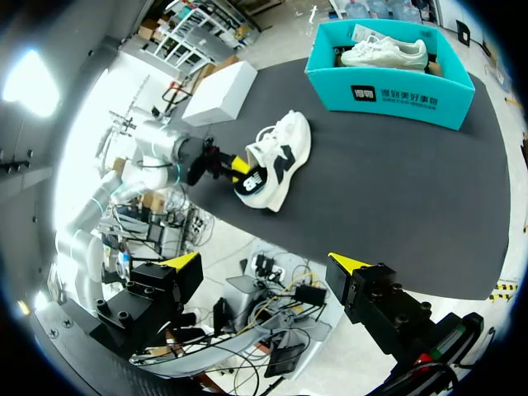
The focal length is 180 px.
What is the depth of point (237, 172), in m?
0.43
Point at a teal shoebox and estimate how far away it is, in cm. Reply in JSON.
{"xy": [365, 92], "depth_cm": 30.2}
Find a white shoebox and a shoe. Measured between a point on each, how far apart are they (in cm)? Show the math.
White shoebox: at (217, 101), depth ≈ 63.0 cm
Shoe: at (279, 152), depth ≈ 41.4 cm
Gap in the image plane ≈ 36.6 cm
Depth gap = 63.0 - 41.4 = 21.6 cm
Straight-line distance = √(gap in the image plane² + depth gap²) = √(36.6² + 21.6²) = 42.5 cm
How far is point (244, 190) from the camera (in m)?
0.42
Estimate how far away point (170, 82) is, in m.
3.66
